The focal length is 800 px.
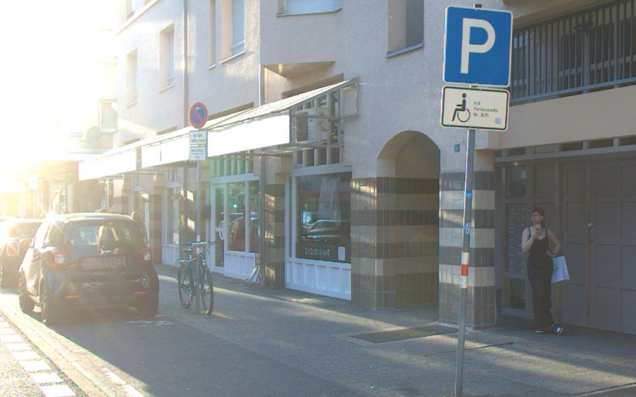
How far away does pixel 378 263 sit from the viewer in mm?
12703

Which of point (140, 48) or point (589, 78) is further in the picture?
point (140, 48)

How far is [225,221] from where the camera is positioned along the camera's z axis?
1952 cm

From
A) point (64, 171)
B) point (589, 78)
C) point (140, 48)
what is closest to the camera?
point (589, 78)

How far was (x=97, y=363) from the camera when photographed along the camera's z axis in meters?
8.91

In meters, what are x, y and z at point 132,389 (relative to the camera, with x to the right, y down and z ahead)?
(-1.75, 1.72, 7.65)

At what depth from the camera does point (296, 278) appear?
16.0 m

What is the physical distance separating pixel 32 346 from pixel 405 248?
595 cm

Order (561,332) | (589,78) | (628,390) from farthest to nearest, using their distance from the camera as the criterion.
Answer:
(589,78) > (561,332) > (628,390)

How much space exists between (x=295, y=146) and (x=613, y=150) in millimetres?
5212

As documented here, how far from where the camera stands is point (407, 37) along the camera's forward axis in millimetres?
12932

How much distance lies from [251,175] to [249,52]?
257 cm

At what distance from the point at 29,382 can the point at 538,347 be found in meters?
5.47

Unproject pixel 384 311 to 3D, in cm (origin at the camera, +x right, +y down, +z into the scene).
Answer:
(105, 171, 1268)

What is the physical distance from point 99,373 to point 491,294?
5.07 m

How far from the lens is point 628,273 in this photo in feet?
33.0

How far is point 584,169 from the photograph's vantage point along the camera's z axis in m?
10.7

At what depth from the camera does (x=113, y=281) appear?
1204 centimetres

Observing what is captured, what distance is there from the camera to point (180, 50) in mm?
22000

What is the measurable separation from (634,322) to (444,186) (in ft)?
9.99

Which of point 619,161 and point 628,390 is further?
point 619,161

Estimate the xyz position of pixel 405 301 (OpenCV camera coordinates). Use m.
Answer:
(1.46, 1.62, 13.20)
